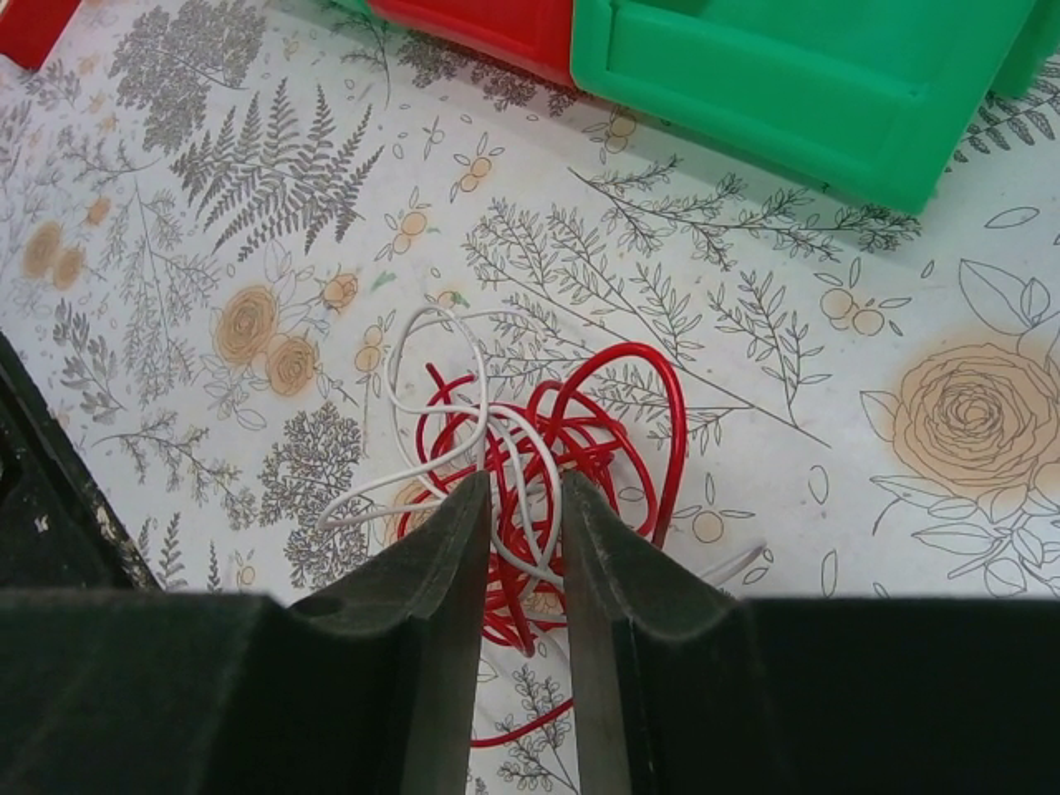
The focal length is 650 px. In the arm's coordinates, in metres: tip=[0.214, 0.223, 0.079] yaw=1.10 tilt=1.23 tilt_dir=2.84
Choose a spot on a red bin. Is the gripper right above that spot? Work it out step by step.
Red bin: at (524, 33)
Spot straight below the gripper: (616, 523)
Gap right in the image ≈ -0.012 m
Gap up in the image ≈ 0.164 m
Image right, in the arm's axes = (cos(yaw), sin(yaw)) = (cos(1.10), sin(1.10)) = (0.454, 0.891)
Image up, in the arm's axes = (-sin(yaw), cos(yaw)) = (-0.891, 0.454)
Move = gap right · image right + gap up · image up = -0.012 · (0.454, 0.891) + 0.164 · (-0.891, 0.454) = (-0.152, 0.064) m
New position = tip + move = (0.214, 0.223) + (-0.152, 0.064) = (0.062, 0.287) m
Length of the move = √((-0.152)² + 0.064²) = 0.165 m
Lined up (within 0.02 m)? 0.165 ≥ 0.02, so no
